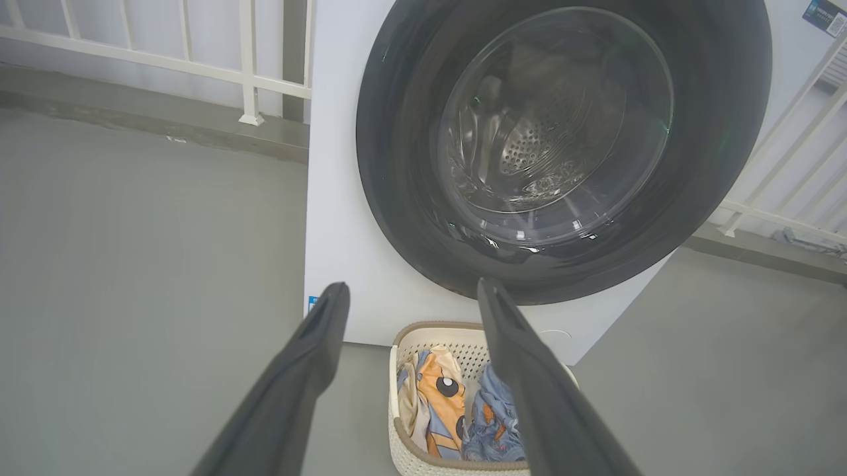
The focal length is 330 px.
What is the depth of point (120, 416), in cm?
44.2
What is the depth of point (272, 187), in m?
1.023
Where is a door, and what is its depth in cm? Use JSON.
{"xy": [397, 164], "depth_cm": 38.0}
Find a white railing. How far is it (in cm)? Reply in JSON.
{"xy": [248, 73], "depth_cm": 101.6}
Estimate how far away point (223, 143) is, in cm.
110.3
